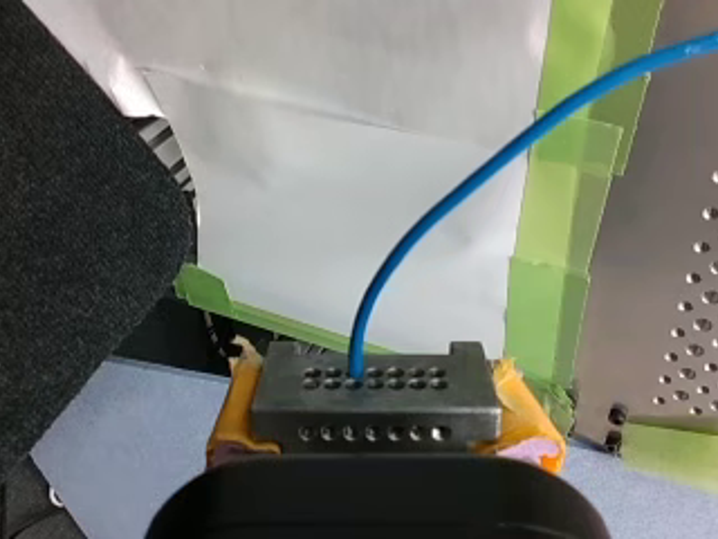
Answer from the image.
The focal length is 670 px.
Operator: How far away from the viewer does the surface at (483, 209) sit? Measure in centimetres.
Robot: approximately 36.4 centimetres
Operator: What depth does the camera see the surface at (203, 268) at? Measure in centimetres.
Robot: approximately 55.6 centimetres
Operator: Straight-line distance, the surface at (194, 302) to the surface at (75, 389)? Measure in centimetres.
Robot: approximately 15.1 centimetres
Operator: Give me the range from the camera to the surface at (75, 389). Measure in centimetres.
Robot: approximately 45.5 centimetres
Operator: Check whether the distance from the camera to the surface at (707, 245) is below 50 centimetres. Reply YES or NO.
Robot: YES
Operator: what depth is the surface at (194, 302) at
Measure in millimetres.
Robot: approximately 589 millimetres
